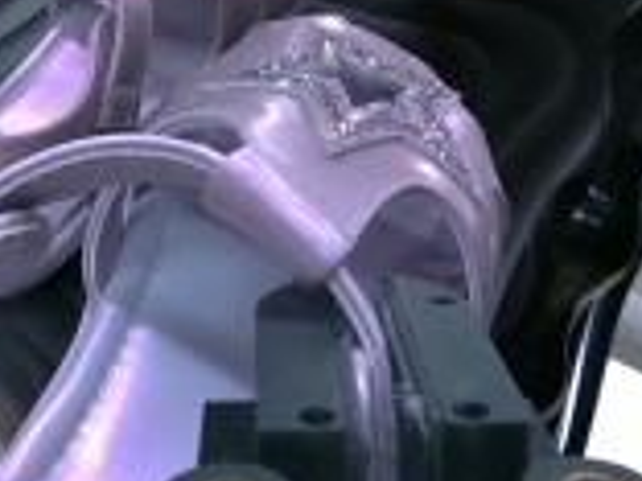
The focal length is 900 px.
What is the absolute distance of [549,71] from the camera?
0.307 metres

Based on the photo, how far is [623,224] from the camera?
0.137 metres

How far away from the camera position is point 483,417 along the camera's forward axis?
0.267 ft

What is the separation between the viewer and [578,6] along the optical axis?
32.3 cm

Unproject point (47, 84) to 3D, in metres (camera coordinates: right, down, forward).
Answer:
(-0.084, -0.047, 0.272)

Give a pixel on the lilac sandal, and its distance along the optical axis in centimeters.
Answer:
[84, 425], 13.2 centimeters

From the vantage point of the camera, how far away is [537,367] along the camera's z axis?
5.58 inches

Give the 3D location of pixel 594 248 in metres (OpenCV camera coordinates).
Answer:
(0.041, 0.001, 0.138)

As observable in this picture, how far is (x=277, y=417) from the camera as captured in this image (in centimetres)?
7.9

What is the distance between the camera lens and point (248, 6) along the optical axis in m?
0.278

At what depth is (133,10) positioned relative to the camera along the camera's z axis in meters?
0.225
